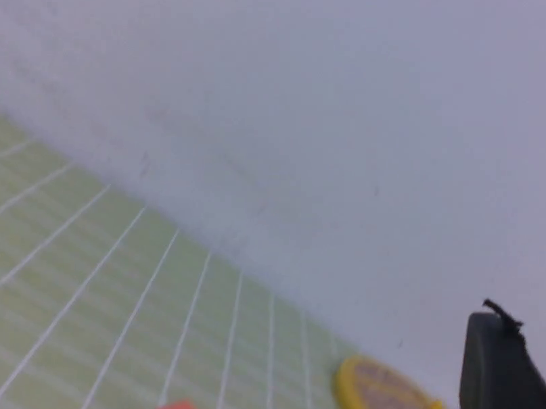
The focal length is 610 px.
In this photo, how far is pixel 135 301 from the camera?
569 millimetres

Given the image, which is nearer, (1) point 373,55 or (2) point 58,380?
(2) point 58,380

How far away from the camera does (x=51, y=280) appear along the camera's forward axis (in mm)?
515

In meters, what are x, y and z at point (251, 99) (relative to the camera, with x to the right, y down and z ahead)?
(-0.025, -0.124, 0.726)

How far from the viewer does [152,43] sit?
707mm

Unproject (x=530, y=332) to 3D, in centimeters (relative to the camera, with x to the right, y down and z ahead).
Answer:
(35.5, 17.8, 82.1)

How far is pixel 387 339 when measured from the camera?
82.1cm

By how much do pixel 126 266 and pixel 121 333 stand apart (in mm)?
112

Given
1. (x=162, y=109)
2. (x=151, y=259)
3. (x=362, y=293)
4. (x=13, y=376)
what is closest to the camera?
(x=13, y=376)

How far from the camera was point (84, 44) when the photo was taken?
0.708 meters

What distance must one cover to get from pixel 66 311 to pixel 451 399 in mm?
571

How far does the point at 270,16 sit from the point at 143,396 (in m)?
0.434

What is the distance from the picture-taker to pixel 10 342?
42.4 centimetres

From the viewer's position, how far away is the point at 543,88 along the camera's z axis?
71.4 centimetres

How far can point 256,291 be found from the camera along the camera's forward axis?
0.773 m

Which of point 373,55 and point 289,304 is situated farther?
point 289,304

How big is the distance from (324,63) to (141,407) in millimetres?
434
